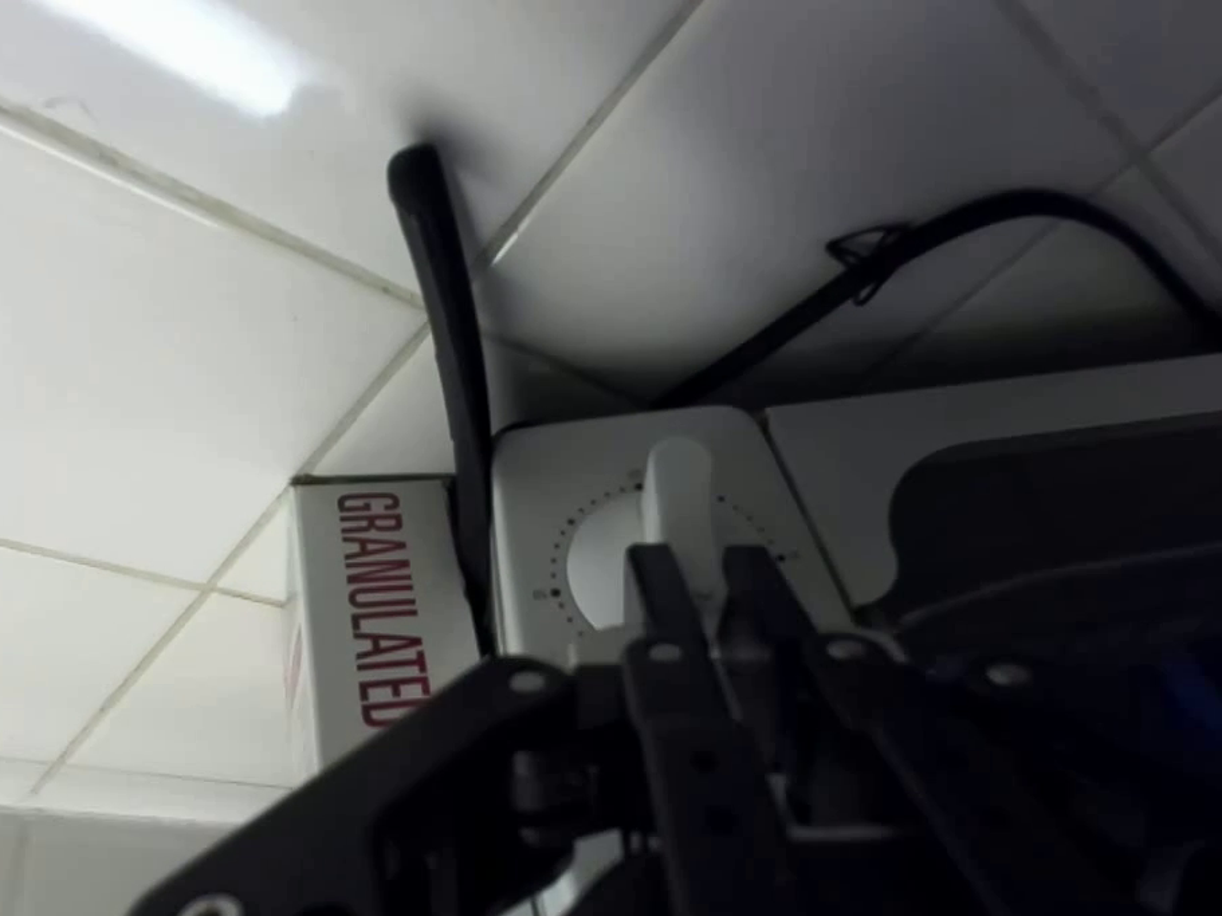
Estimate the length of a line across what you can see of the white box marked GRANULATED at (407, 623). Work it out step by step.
Actual size ~ 3.9 cm
Endpoints: (295, 631), (471, 620)
Size in pixels = sqrt((471 - 295)**2 + (631 - 620)**2) = 176 px
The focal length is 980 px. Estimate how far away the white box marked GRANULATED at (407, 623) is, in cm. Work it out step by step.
Distance = focal length * actual size / size in pixels = 980 * 3.9 / 176 = 21.7 cm
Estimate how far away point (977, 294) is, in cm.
23.9
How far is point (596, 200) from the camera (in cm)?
19.9
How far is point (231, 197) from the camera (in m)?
0.18
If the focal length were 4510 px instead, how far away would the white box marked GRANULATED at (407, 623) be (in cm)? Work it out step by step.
Distance = focal length * actual size / size in pixels = 4510 * 3.9 / 176 = 99.9 cm
